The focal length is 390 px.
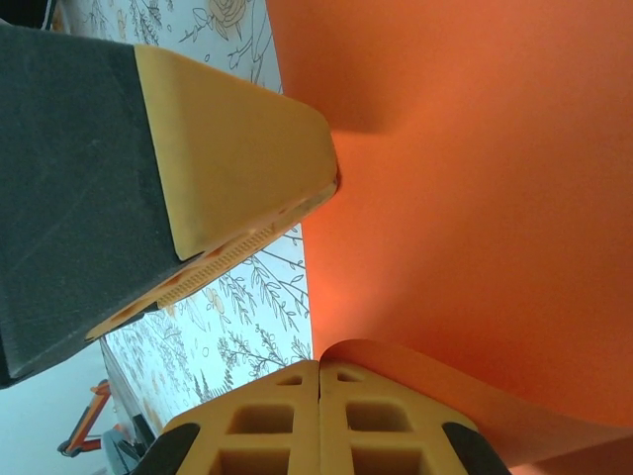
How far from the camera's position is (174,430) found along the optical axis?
6.2 cm

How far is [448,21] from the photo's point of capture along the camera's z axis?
0.07 metres

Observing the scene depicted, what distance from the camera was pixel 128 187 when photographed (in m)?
0.06

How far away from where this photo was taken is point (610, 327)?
6.1 centimetres

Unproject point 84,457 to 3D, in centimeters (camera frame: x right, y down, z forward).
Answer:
(-41.2, 39.1, 68.3)

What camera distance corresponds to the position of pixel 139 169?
6.1cm

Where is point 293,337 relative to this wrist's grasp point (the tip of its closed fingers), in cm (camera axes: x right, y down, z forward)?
(-0.9, 0.3, 5.0)

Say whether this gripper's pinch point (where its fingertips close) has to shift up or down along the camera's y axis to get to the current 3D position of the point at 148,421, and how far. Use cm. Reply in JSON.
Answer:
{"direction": "down", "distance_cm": 17.2}

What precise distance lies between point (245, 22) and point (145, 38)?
9.4 centimetres

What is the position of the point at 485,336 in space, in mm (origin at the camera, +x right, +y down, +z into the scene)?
(33, 20, 76)

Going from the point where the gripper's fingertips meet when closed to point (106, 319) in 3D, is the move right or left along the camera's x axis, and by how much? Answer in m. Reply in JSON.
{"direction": "left", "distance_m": 0.035}

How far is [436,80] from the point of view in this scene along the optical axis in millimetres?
76

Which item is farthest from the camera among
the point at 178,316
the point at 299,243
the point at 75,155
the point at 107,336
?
the point at 107,336

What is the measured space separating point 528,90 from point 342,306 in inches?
2.80

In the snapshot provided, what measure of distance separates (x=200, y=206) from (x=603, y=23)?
65 mm

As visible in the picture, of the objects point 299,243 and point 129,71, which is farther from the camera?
point 299,243

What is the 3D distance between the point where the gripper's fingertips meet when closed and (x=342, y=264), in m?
0.03

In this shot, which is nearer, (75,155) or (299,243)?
(75,155)

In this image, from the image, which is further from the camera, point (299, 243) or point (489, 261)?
point (299, 243)

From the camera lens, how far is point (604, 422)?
64mm

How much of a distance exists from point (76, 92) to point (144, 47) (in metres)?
0.01

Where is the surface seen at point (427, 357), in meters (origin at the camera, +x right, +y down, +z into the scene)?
(0.023, 0.025, 0.081)

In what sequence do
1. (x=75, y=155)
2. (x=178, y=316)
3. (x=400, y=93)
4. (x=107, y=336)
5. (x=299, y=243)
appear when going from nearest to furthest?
(x=75, y=155), (x=400, y=93), (x=299, y=243), (x=178, y=316), (x=107, y=336)

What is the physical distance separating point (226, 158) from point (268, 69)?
0.06 meters

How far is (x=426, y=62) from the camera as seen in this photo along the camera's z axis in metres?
0.08

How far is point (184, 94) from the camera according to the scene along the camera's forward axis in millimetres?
62

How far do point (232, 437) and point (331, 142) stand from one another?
5.9 centimetres
